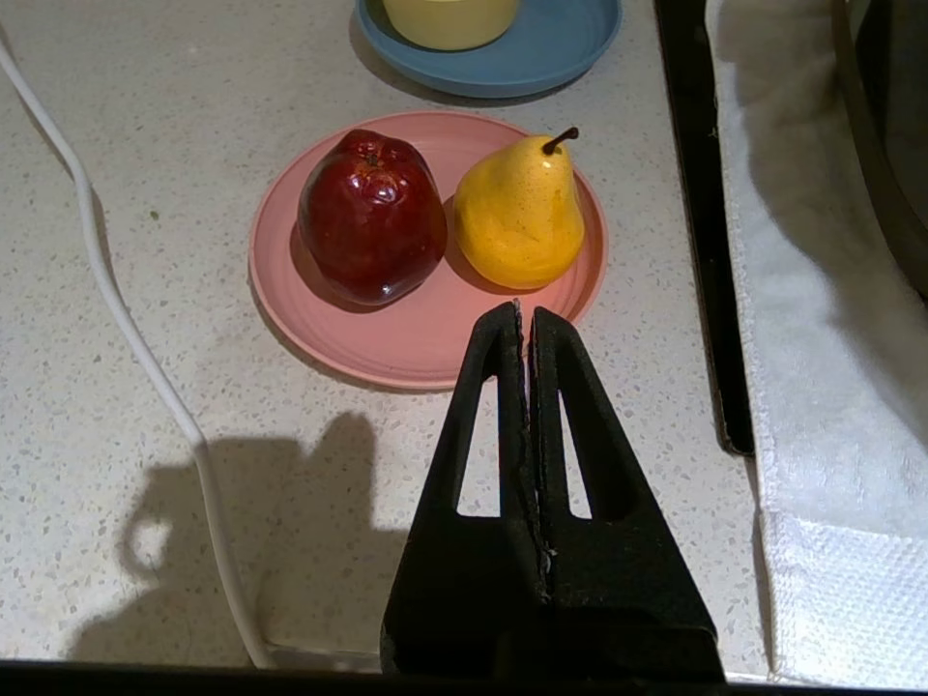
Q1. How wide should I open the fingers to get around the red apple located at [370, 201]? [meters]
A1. 0.069

